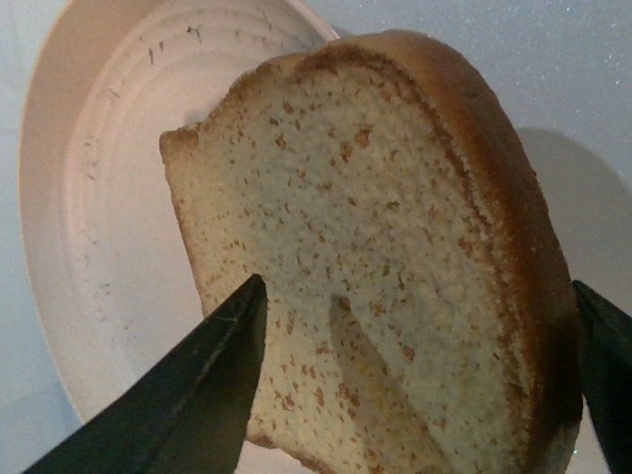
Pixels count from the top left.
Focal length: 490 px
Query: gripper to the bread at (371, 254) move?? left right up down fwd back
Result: 0.8 cm to the left; 0.6 cm up; 0.6 cm forward.
